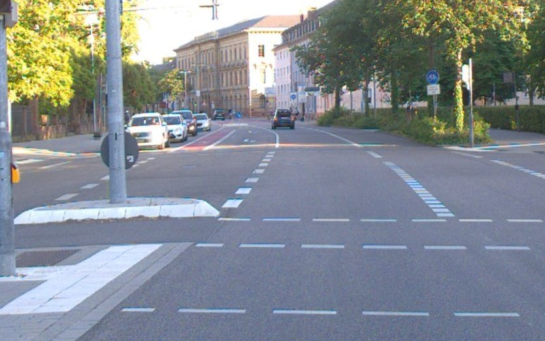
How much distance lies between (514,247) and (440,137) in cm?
3215

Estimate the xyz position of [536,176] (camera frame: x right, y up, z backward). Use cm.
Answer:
(596, -13, -2348)

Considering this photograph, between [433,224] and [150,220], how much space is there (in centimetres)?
408

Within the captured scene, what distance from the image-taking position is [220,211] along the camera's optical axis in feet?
51.9

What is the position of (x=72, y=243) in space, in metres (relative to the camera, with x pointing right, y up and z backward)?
(-2.37, -0.82, -12.90)

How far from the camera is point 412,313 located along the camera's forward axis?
8.06m

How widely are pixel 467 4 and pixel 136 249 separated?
109 ft

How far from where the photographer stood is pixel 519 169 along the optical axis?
25.7 meters

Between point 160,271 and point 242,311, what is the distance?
228cm

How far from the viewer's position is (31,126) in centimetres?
6429

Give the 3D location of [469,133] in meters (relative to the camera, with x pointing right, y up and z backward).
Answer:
(8.20, 1.46, -43.52)

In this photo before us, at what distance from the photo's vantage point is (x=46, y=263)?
11136 millimetres

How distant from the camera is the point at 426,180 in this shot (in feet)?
74.0

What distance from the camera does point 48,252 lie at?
12177mm

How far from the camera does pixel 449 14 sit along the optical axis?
42996 mm

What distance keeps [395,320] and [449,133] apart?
36.5m

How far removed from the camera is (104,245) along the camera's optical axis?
12309mm
